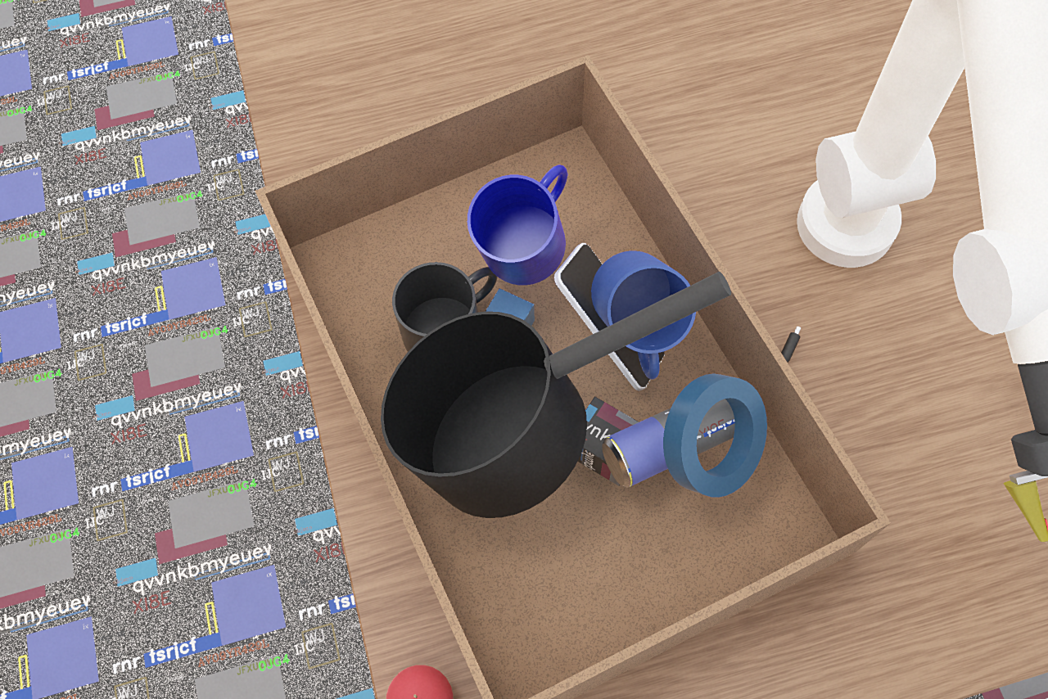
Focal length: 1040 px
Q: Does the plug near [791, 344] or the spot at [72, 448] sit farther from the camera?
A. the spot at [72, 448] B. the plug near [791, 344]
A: A
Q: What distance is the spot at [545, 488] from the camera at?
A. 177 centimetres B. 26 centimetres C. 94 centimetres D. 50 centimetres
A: C
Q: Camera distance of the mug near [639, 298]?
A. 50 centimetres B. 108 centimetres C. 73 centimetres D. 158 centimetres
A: B
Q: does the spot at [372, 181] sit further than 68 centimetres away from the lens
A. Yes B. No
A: A
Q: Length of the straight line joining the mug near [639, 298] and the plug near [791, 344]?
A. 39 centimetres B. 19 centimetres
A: B
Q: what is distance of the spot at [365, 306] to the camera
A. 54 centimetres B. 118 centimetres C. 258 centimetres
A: B
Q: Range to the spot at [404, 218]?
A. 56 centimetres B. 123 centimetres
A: B
